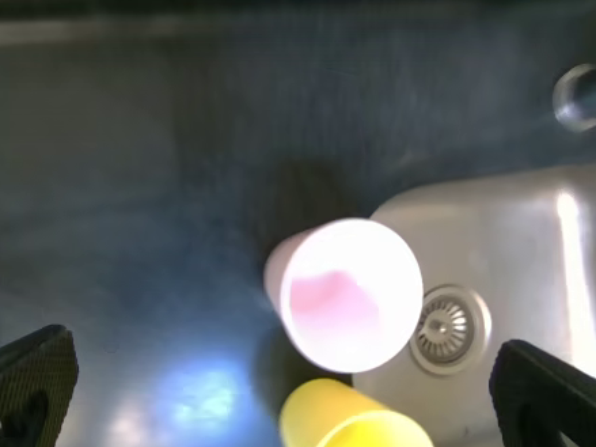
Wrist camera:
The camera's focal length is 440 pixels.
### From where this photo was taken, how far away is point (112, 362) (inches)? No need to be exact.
11

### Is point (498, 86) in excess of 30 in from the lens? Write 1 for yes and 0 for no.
0

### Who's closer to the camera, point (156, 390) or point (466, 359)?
point (156, 390)

